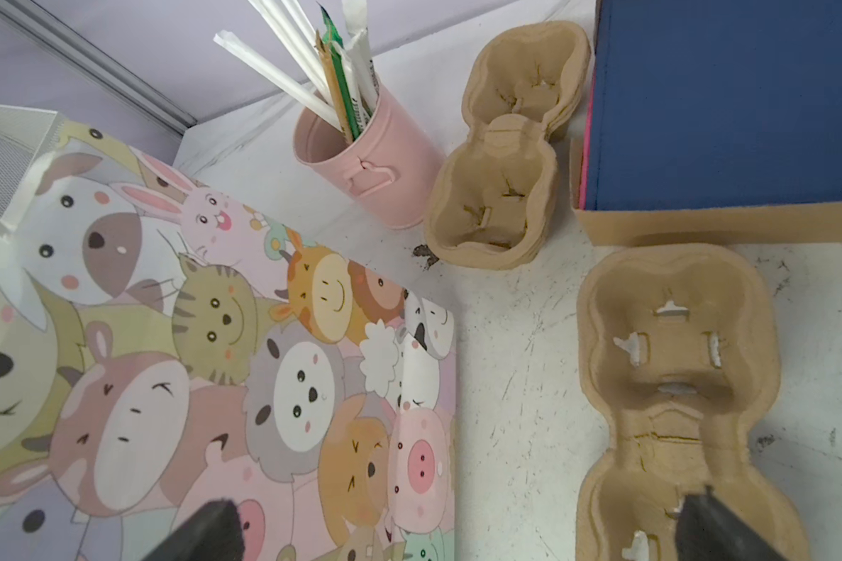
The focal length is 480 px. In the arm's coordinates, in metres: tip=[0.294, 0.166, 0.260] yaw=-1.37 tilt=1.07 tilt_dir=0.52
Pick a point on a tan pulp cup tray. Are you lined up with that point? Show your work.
Tan pulp cup tray: pixel (491, 204)
Spot straight below the gripper: (659, 531)
Error right in the image: about -0.084 m
Error up in the image: about 0.231 m
Image right, in the arm's axes = (cos(yaw), sin(yaw)) = (cos(-1.37), sin(-1.37)) = (0.199, -0.980)
Image up, in the arm's axes = (-sin(yaw), cos(yaw)) = (0.980, 0.199)
Move = error right * image right + error up * image up = -0.084 * (0.199, -0.980) + 0.231 * (0.980, 0.199) = (0.210, 0.128) m
Goal = tip + move = (0.294, 0.166) + (0.210, 0.128) = (0.504, 0.294) m
Distance to move = sqrt(0.210^2 + 0.128^2) = 0.246 m
Lined up (within 0.02 m)? 0.246 >= 0.02, so no
